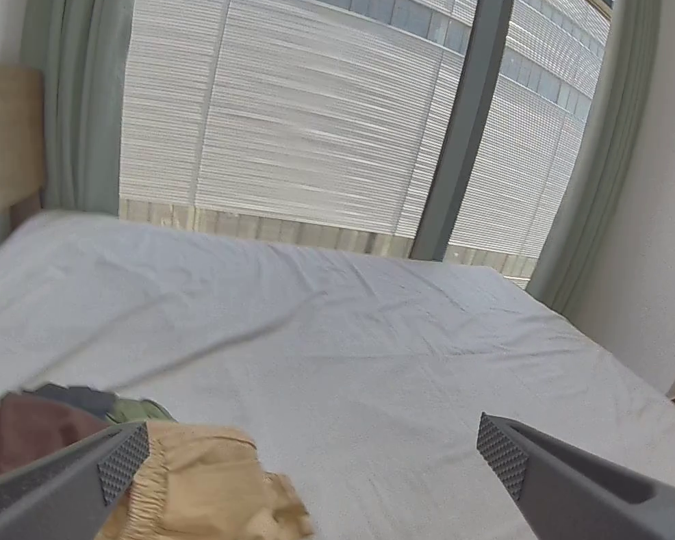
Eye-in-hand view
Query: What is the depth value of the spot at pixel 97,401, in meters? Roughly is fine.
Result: ~0.39 m
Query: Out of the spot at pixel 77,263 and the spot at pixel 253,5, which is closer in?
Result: the spot at pixel 77,263
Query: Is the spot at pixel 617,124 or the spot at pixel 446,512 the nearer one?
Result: the spot at pixel 446,512
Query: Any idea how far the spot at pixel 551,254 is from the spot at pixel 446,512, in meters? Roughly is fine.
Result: ~1.71 m
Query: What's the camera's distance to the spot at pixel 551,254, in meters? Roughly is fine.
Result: ~1.78 m
